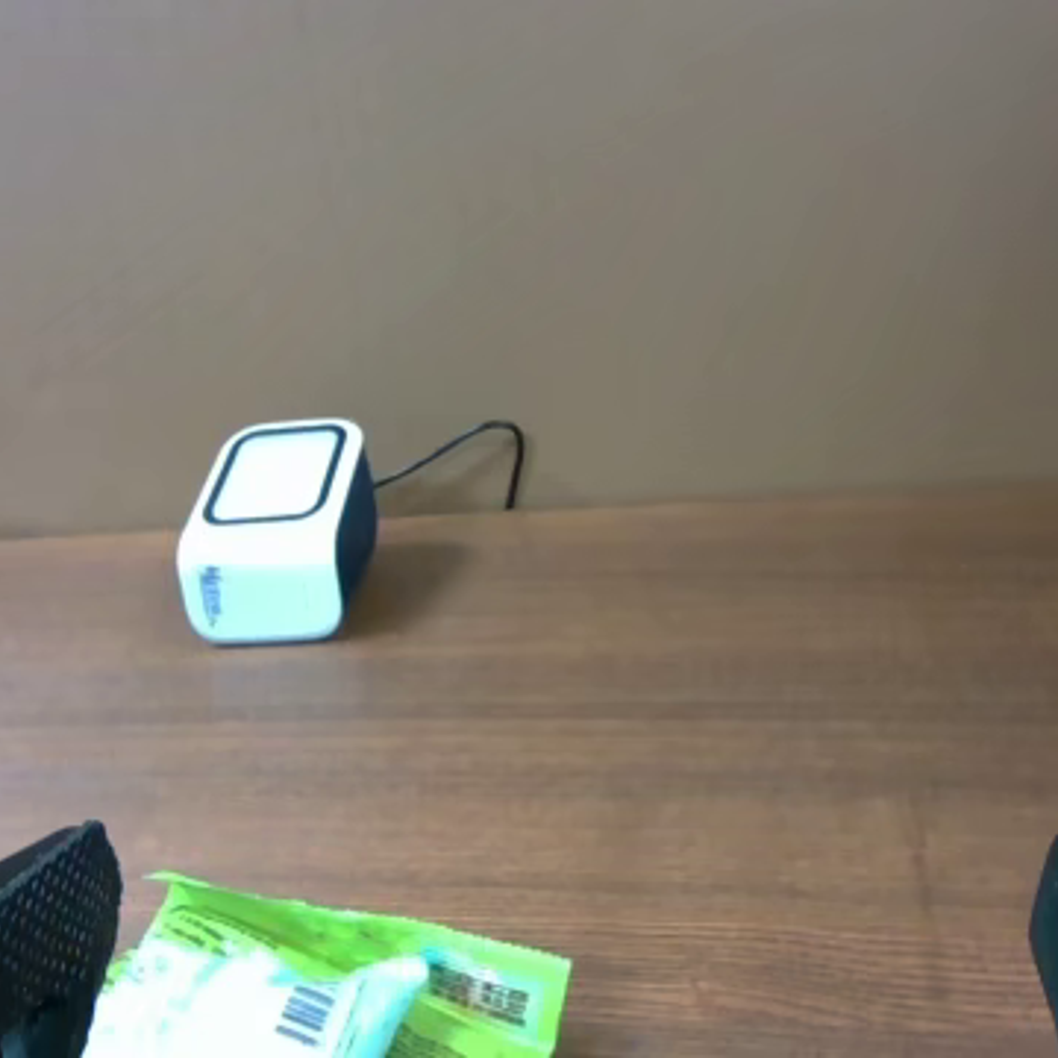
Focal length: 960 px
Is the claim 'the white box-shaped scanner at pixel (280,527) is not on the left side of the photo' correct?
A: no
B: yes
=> A: no
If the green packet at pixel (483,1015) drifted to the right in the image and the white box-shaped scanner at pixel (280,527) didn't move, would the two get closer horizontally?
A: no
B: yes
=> A: no
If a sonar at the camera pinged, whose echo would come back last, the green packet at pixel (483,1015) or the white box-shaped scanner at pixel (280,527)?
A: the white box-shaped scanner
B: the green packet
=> A: the white box-shaped scanner
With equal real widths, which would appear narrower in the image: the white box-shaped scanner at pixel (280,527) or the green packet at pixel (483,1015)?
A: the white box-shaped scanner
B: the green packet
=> A: the white box-shaped scanner
